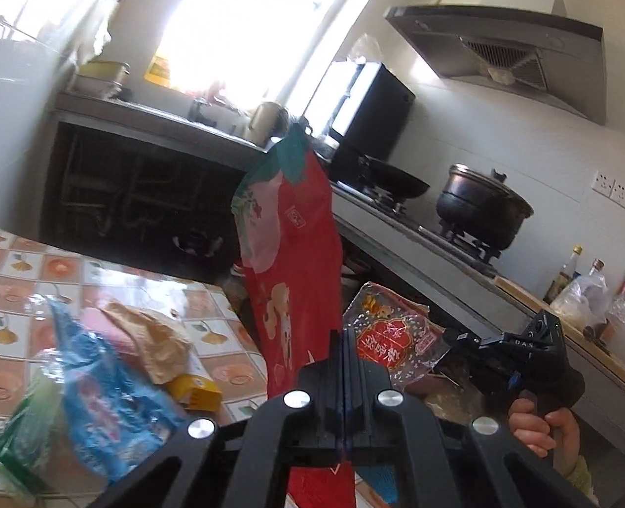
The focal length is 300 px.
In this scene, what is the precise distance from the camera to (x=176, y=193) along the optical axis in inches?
56.10

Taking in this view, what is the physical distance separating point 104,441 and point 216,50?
185.6 centimetres

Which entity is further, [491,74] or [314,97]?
[314,97]

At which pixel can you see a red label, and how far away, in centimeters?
(386, 339), 31.2 centimeters

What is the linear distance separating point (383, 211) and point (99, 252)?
140.3cm

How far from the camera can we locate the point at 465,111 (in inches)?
47.14

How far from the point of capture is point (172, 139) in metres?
1.046

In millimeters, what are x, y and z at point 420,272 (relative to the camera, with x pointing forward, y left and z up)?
(666, -248, -41)

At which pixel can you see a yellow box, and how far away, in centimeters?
(196,391), 33.2 centimeters

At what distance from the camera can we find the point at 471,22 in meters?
0.734

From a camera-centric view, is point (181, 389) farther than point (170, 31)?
No

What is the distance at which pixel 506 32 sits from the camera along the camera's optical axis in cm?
67.6

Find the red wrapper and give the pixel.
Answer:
[295,251]

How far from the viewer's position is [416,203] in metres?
1.336

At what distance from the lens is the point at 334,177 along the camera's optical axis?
1295 mm

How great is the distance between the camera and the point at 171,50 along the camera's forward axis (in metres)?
1.267

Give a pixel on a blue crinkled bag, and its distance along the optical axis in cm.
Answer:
[105,389], 23.6 cm

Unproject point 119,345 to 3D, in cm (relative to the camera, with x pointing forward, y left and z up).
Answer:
(30.2, 23.8, -10.8)

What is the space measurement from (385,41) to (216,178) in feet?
4.338

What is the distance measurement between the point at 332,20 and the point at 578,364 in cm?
219.0

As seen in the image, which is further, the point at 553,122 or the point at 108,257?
the point at 108,257

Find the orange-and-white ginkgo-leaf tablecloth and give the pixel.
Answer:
[6, 280]
